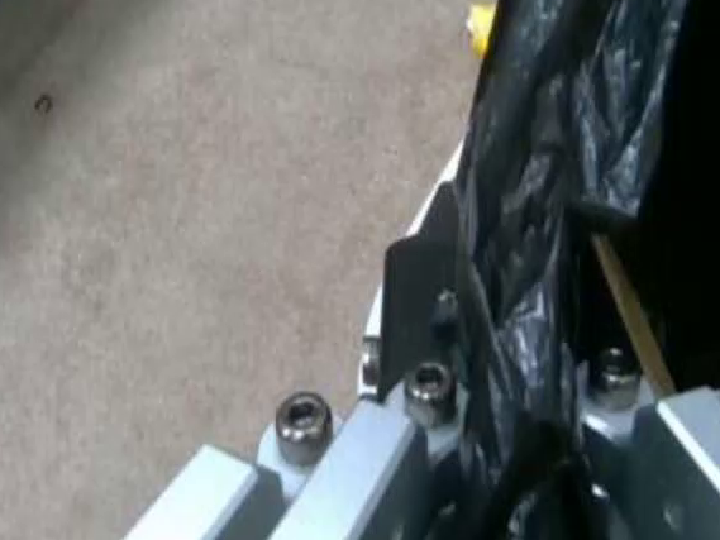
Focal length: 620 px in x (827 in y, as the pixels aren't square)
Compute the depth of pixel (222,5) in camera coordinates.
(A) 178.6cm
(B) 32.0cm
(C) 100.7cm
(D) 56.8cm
D
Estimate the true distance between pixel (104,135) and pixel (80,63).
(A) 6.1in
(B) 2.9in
B
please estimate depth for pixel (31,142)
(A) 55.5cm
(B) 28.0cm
A
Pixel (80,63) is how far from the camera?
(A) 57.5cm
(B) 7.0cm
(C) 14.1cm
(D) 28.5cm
A
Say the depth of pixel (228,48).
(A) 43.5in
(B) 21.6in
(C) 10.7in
B
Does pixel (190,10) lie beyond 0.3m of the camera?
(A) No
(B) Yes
B
